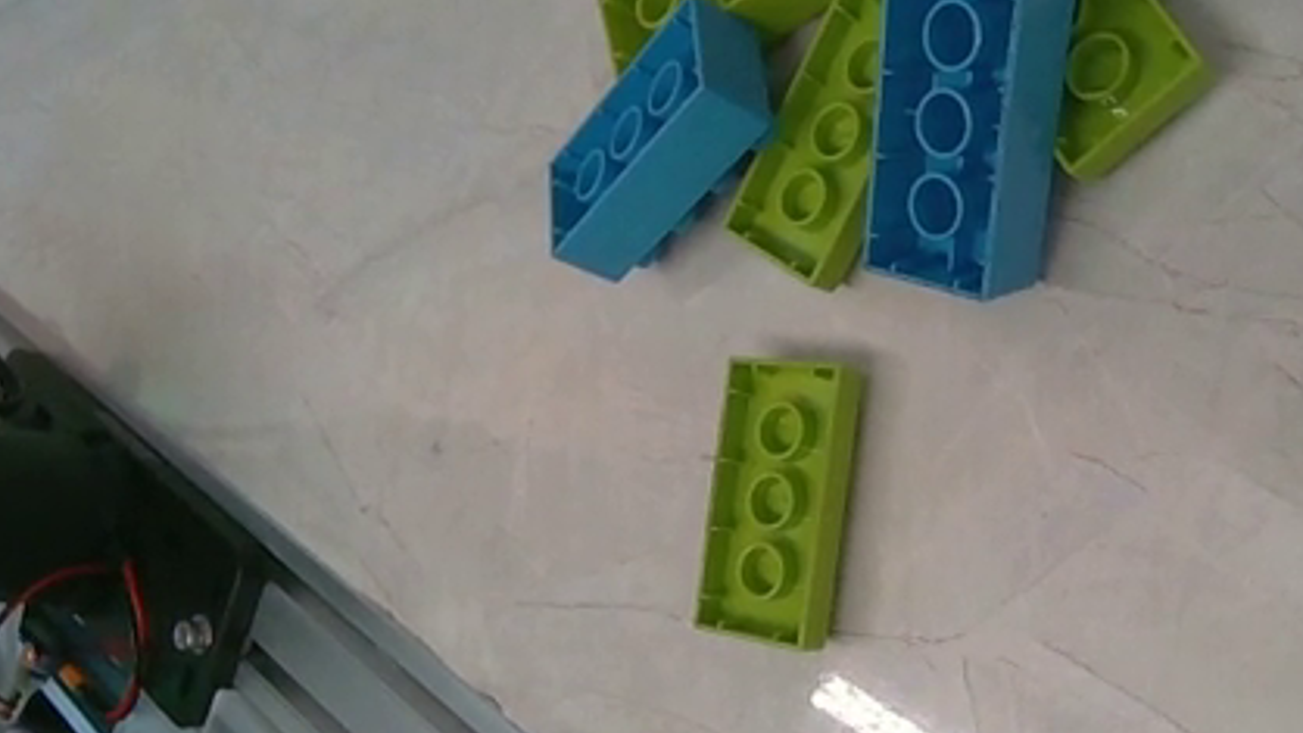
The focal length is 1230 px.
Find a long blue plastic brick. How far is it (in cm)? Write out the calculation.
Location: (974, 14)
Edge pixels: (878, 113), (1056, 126)
Apparent size = √((1056 − 878)² + (126 − 113)²) = 178 px
Real size ≈ 3.5 cm
Depth = focal length × real size / apparent size = 1230 × 3.5 / 178 = 24.2 cm
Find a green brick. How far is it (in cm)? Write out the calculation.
Location: (787, 413)
Edge pixels: (760, 636), (797, 364)
Apparent size = √((797 − 760)² + (636 − 364)²) = 275 px
Real size ≈ 6.3 cm
Depth = focal length × real size / apparent size = 1230 × 6.3 / 275 = 28.2 cm
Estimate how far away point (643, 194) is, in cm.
28.2
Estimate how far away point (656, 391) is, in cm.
31.4
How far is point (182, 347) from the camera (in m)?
0.441
